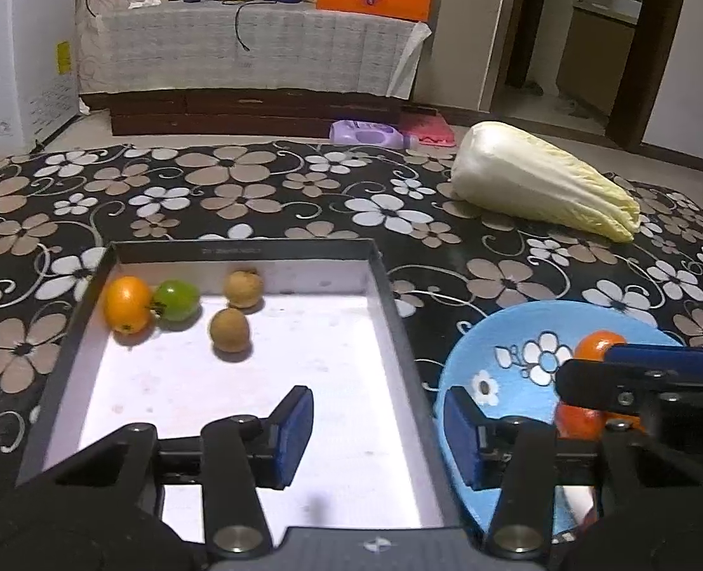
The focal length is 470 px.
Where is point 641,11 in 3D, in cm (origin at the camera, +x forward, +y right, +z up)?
(202.6, 165.5, 160.7)

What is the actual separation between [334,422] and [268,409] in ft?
0.117

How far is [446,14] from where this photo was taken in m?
1.854

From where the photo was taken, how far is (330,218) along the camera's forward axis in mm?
413

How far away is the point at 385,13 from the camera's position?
151.7 cm

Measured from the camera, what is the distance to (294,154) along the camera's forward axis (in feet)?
1.703

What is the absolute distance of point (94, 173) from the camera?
0.446 m

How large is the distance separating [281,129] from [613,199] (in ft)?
4.953

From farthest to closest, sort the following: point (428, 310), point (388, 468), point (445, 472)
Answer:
point (428, 310) → point (388, 468) → point (445, 472)

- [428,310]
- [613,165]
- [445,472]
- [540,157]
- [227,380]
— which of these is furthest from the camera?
[613,165]

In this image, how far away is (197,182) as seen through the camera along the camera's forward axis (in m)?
0.445

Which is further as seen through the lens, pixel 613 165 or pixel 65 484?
pixel 613 165

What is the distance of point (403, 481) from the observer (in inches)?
8.47

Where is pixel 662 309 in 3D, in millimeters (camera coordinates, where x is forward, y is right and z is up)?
(358, 276, -21)

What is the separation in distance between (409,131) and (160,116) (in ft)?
3.285

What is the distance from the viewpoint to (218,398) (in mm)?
244

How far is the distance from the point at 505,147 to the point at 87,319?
1.201ft

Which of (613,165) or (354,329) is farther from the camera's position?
(613,165)

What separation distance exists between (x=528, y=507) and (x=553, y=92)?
384.3 centimetres

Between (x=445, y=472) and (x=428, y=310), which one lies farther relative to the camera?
(x=428, y=310)

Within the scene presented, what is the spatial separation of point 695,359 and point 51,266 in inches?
16.18

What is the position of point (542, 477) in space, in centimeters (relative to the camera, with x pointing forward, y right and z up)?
(7.5, 3.4, -3.4)

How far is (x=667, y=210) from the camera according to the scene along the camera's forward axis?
1.801 feet
